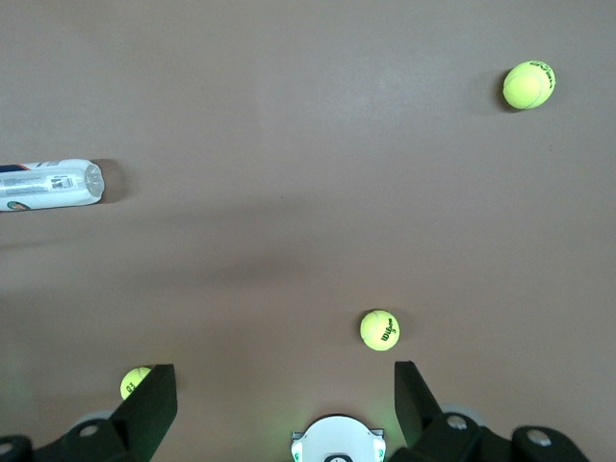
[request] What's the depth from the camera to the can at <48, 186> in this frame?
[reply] 56.9 centimeters
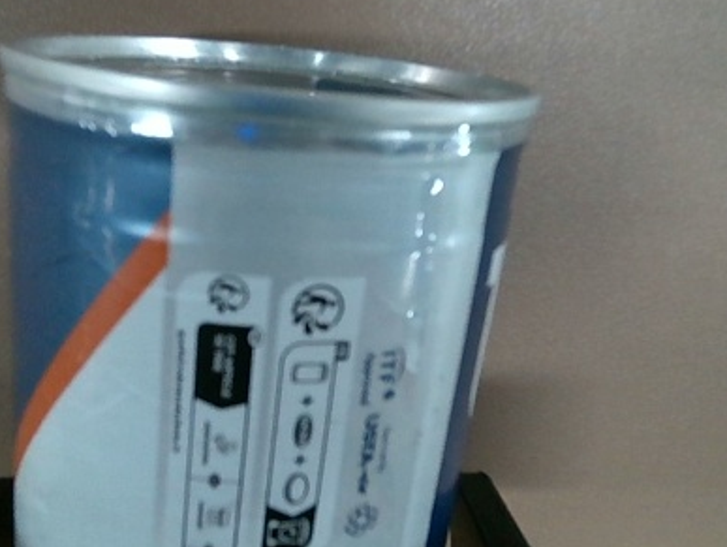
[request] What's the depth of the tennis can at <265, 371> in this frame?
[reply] 9.3 centimeters
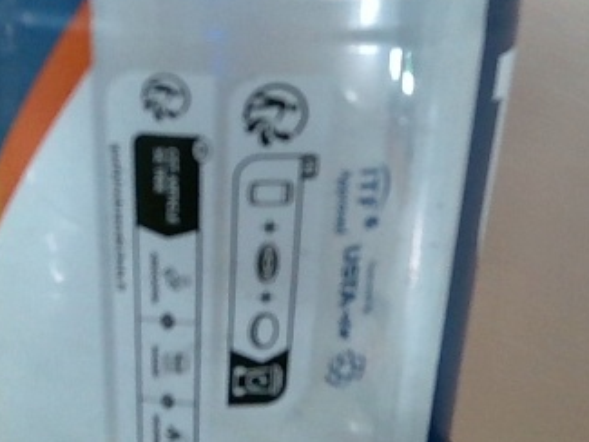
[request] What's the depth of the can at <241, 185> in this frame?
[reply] 7.4 centimeters
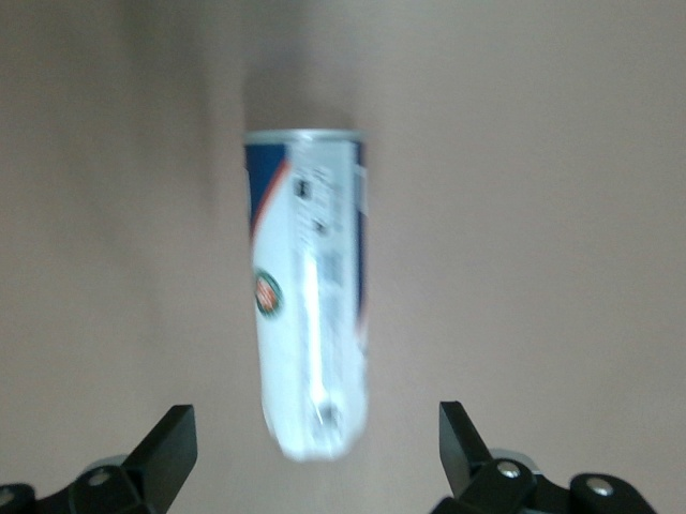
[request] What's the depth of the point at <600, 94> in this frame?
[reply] 29.5 centimeters
